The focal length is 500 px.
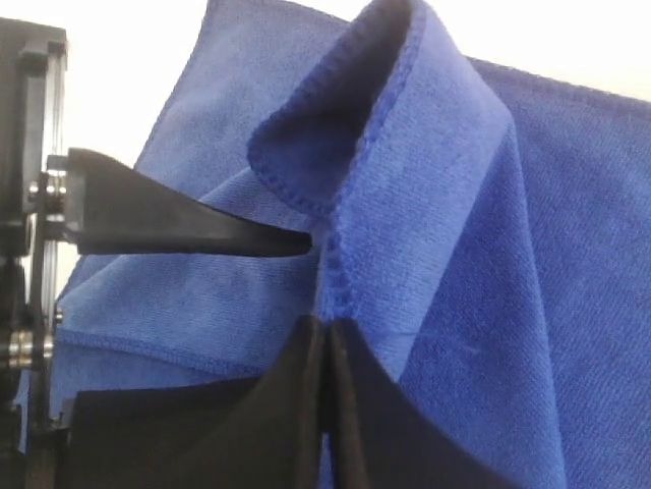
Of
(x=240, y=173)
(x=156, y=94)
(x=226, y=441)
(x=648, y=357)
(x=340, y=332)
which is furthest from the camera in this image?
(x=156, y=94)

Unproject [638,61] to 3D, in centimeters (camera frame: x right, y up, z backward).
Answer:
(10.3, 5.2, -16.6)

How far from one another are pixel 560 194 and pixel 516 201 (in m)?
0.015

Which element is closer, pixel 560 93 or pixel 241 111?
pixel 560 93

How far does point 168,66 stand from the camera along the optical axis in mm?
287

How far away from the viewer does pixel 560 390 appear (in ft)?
0.497

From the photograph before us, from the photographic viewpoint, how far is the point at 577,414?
14.8cm

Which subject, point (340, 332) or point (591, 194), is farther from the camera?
point (591, 194)

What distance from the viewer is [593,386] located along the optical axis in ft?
0.486

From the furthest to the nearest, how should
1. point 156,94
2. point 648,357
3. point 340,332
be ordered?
point 156,94, point 648,357, point 340,332

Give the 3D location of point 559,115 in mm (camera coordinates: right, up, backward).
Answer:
(82, 37, -175)

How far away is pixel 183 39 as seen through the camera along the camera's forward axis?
0.286 m

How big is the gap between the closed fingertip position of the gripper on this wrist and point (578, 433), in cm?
8.4

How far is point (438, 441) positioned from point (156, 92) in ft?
0.870

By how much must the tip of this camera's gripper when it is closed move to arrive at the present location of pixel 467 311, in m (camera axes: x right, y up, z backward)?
(0.048, 0.002, -0.046)

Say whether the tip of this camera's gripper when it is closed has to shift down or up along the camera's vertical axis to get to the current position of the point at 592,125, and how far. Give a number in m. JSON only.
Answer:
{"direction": "up", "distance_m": 0.064}

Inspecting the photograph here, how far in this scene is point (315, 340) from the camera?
101mm

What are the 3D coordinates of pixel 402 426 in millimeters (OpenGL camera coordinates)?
(11, -30, -74)

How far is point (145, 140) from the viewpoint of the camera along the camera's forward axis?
0.281 m

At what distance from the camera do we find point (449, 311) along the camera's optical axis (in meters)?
0.168

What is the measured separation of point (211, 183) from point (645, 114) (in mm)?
176

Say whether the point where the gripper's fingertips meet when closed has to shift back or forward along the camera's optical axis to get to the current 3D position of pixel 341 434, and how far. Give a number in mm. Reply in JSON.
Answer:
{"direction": "back", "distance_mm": 48}

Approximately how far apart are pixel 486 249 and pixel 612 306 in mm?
39

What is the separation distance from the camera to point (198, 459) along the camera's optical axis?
63mm

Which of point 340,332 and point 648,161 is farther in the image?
point 648,161

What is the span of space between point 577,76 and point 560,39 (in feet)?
0.054

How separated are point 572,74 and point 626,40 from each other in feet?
0.063
